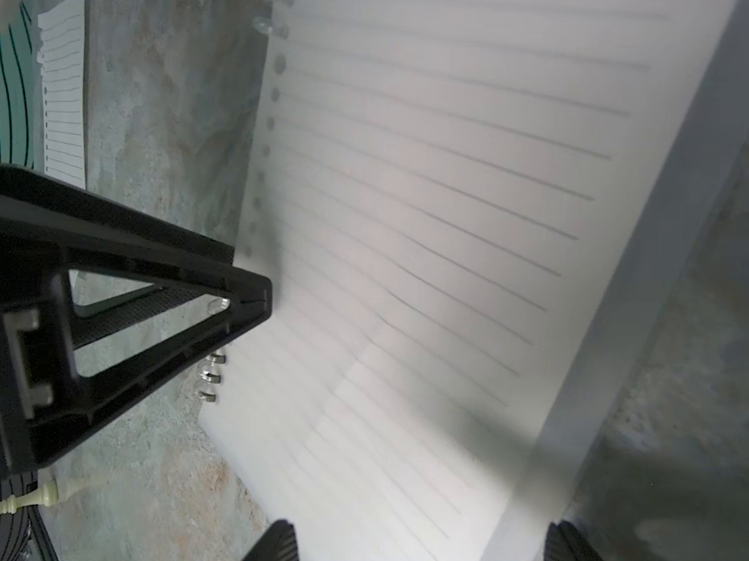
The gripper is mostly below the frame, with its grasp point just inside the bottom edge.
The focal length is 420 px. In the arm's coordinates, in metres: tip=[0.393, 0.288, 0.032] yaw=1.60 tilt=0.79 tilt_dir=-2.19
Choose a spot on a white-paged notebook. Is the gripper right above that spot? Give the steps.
White-paged notebook: pixel (480, 81)
Spot straight below the gripper: (477, 502)
Offset right in the image: about 0.003 m
Offset up in the image: about 0.106 m
Image right, in the arm's axes = (cos(yaw), sin(yaw)) = (cos(1.60), sin(1.60)) = (-0.029, 1.000)
Image up, in the arm's axes = (-sin(yaw), cos(yaw)) = (-1.000, -0.029)
Move = offset right * image right + offset up * image up = 0.003 * (-0.029, 1.000) + 0.106 * (-1.000, -0.029) = (-0.106, 0.000) m
Goal = tip + move = (0.393, 0.288) + (-0.106, 0.000) = (0.287, 0.288) m
Distance to move = sqrt((-0.106)^2 + 0.000^2) = 0.106 m
Lined up (within 0.02 m)? 0.106 >= 0.02, so no
